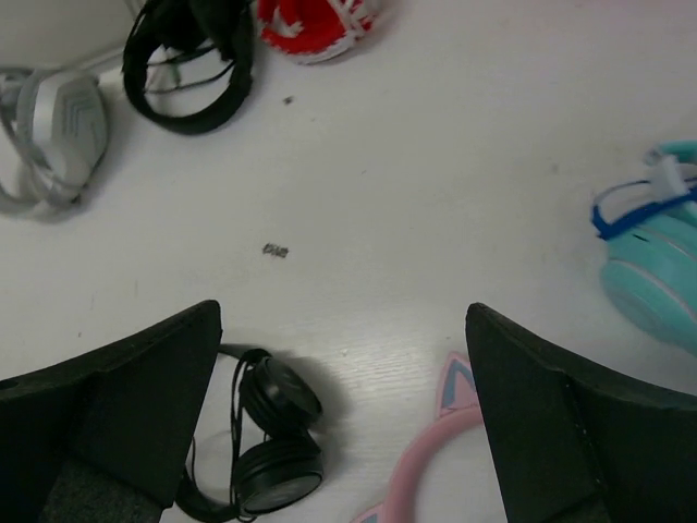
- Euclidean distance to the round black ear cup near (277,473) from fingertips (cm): 21.0
